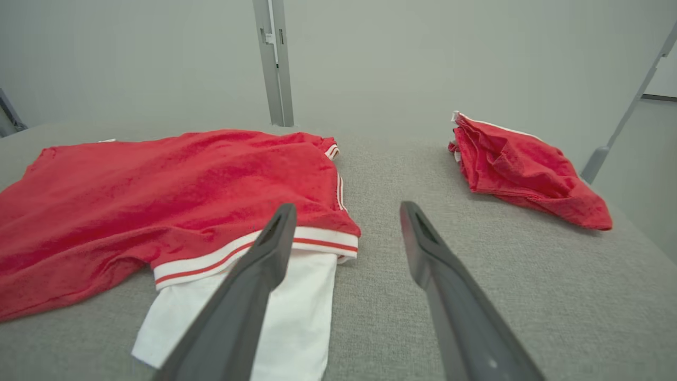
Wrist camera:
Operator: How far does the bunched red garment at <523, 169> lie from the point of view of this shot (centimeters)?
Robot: 26.9
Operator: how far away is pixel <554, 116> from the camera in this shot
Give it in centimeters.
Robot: 71.6
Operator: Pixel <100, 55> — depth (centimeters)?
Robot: 76.6
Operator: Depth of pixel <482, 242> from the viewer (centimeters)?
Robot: 24.7
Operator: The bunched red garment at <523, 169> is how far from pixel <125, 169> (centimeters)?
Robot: 42.6
